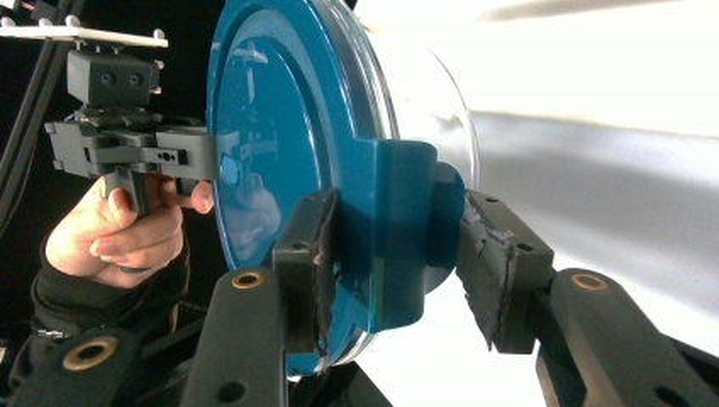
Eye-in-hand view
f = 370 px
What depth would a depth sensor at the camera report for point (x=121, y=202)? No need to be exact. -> around 23 cm
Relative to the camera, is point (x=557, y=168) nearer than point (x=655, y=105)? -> no
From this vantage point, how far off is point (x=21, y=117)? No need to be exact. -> around 86 cm
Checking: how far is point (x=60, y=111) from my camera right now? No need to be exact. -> around 90 cm
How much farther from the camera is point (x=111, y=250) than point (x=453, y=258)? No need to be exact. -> around 15 cm
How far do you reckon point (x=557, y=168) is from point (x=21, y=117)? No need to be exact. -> around 112 cm
